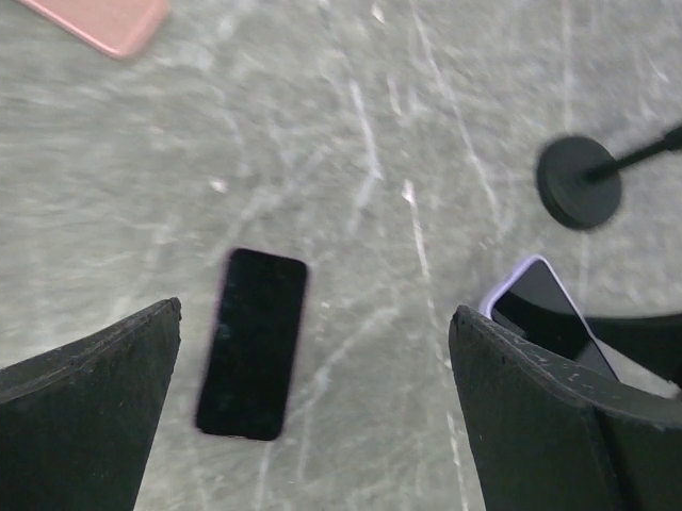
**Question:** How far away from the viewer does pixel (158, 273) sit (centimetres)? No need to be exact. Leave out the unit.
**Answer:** 36

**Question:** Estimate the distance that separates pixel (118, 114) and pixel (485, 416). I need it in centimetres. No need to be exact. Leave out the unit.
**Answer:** 37

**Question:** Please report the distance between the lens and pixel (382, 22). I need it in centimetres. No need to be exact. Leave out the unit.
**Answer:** 47

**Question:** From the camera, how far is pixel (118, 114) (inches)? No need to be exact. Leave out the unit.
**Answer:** 15

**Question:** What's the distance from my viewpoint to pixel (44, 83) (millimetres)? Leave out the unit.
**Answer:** 360

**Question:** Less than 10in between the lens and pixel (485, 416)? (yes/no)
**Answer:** Yes

